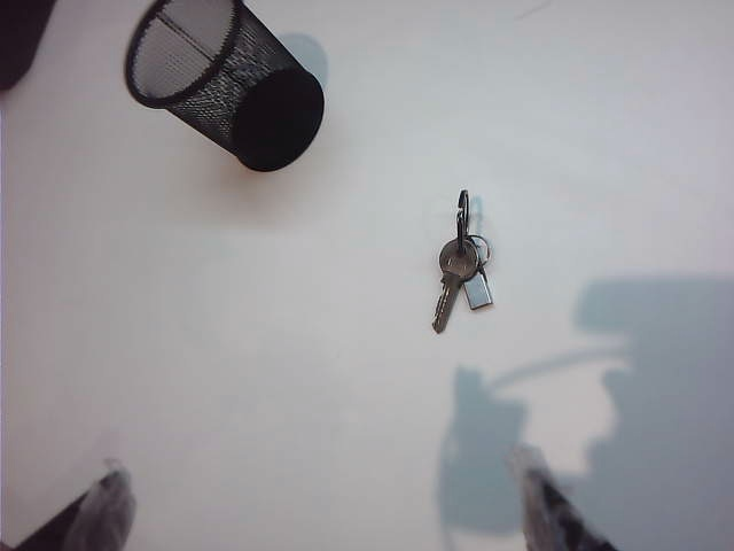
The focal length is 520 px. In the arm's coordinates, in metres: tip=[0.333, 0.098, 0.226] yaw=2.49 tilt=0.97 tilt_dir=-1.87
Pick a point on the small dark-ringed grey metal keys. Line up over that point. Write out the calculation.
Small dark-ringed grey metal keys: at (460, 266)
Spot straight below the gripper: (532, 468)
Offset right in the picture ≈ -0.028 m
Offset up in the picture ≈ 0.104 m
Picture right, in the arm's axes = (cos(yaw), sin(yaw)) = (cos(2.49), sin(2.49)) = (-0.795, 0.606)
Picture up, in the arm's axes = (-sin(yaw), cos(yaw)) = (-0.606, -0.795)
Move = offset right · picture right + offset up · picture up = -0.028 · (-0.795, 0.606) + 0.104 · (-0.606, -0.795) = (-0.041, -0.100) m
Target = tip + move = (0.333, 0.098) + (-0.041, -0.100) = (0.292, -0.002) m
Distance to move = √((-0.041)² + (-0.100)²) = 0.108 m
Lined up before moving (within 0.02 m)? 0.108 ≥ 0.02, so no
